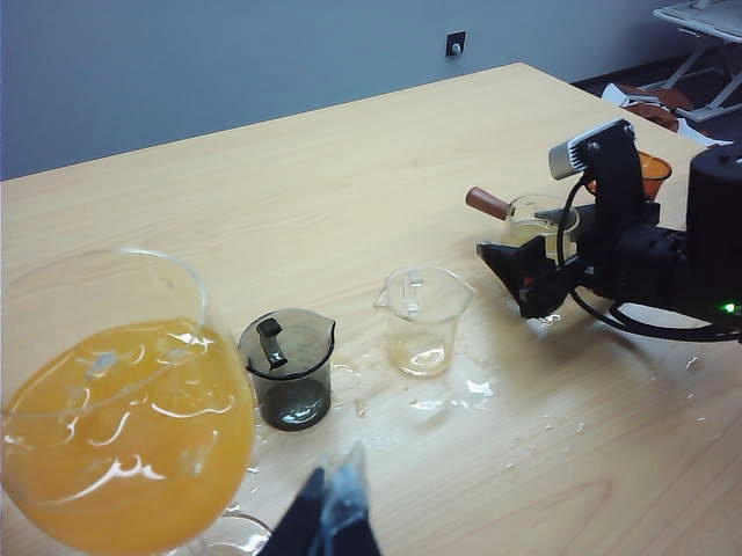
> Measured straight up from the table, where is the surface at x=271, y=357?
1.8 inches
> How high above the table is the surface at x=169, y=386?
6.5 inches
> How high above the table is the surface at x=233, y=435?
6.1 inches
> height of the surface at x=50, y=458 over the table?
6.4 inches
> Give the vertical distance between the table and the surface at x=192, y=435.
6.3 inches
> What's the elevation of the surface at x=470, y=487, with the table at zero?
0.0 inches
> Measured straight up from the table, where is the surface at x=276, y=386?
1.7 inches
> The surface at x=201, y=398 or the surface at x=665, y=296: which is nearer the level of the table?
the surface at x=665, y=296
